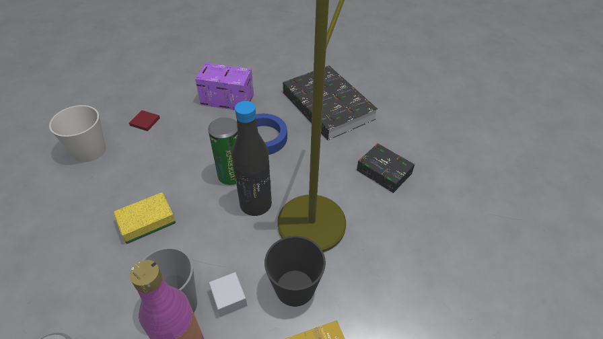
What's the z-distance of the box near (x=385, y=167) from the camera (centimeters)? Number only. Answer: 83.4
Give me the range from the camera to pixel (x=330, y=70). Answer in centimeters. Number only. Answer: 104.0
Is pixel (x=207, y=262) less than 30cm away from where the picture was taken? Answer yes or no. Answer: no
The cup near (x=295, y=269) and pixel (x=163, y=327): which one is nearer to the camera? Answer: pixel (x=163, y=327)
